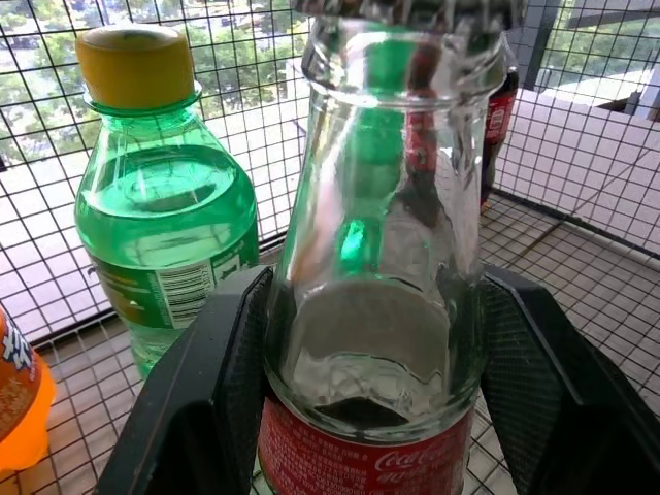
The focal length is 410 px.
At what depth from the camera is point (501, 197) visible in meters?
0.36

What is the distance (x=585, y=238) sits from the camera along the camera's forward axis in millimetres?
313

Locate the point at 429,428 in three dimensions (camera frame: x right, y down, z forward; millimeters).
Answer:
(18, 32, 72)

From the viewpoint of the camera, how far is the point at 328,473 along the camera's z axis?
7.4 centimetres

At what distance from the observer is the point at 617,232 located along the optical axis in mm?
317

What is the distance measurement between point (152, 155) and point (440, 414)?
4.24 inches

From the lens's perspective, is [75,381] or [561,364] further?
[75,381]

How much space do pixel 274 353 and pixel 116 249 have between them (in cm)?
7.7

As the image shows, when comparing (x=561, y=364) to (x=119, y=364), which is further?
(x=119, y=364)

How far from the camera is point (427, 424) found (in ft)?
0.24

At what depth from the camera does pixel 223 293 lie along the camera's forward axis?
8.7 centimetres

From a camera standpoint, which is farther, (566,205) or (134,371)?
(566,205)

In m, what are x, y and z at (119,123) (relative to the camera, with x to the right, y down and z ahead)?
(-0.062, -0.037, 0.119)

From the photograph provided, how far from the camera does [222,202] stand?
134 mm

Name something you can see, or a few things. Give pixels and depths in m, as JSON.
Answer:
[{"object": "green plastic bottle", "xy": [164, 228], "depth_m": 0.125}]

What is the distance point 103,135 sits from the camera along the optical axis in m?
0.13

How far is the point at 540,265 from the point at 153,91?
10.67 inches

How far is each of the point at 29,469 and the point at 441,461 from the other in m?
0.19
